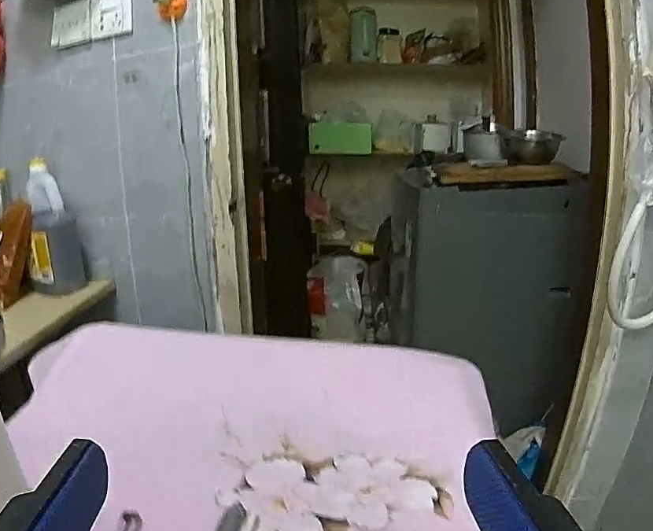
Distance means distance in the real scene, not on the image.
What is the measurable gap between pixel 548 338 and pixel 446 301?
0.323 m

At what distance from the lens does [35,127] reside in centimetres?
79.4

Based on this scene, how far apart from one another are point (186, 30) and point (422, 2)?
151.7 cm

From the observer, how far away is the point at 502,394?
4.130 ft

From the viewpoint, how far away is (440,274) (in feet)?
3.822

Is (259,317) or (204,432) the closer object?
(204,432)

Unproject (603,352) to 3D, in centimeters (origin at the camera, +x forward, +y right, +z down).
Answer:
(80.4, 53.2, 15.1)

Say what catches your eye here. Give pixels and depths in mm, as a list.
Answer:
- pink flowered tablecloth (357, 413): 466 mm

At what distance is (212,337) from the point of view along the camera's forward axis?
1.829ft

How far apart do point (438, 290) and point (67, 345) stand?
34.71 inches

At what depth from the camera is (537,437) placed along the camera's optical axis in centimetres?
110.5

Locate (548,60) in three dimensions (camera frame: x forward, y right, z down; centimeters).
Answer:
(144.8, 77.6, -72.1)

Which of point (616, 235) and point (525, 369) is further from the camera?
point (525, 369)

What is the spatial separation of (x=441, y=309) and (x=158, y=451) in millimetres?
909

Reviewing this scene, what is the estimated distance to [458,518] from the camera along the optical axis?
32.2cm

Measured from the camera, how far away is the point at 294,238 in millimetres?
1623

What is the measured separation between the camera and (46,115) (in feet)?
2.581

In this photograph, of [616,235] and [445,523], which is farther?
[616,235]
